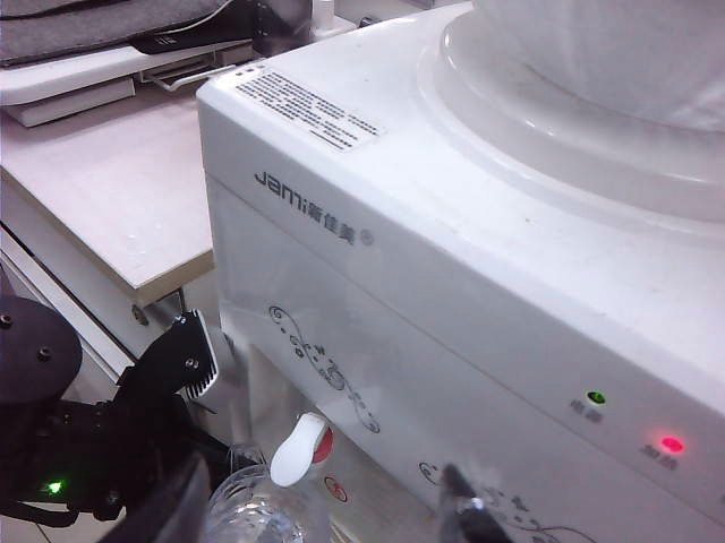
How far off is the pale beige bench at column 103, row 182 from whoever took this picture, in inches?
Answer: The pale beige bench at column 103, row 182 sits about 19.8 in away.
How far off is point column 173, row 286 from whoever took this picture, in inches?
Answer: Point column 173, row 286 sits about 17.3 in away.
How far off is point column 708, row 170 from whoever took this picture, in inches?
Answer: Point column 708, row 170 sits about 7.4 in away.
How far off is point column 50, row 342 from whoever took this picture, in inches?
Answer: Point column 50, row 342 sits about 10.6 in away.
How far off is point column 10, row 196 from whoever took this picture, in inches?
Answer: Point column 10, row 196 sits about 22.3 in away.
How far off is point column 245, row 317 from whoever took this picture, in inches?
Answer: Point column 245, row 317 sits about 11.9 in away.
